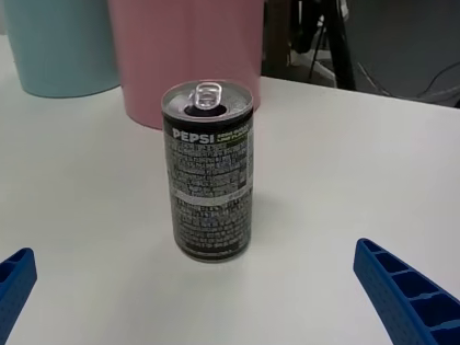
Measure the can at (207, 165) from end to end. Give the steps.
Actual size ≈ 11.3 cm
Endpoints: (207, 80), (207, 262)
Apparent size = 262 - 80 = 182 px
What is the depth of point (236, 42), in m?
0.39
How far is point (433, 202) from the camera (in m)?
0.31
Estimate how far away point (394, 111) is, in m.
0.44
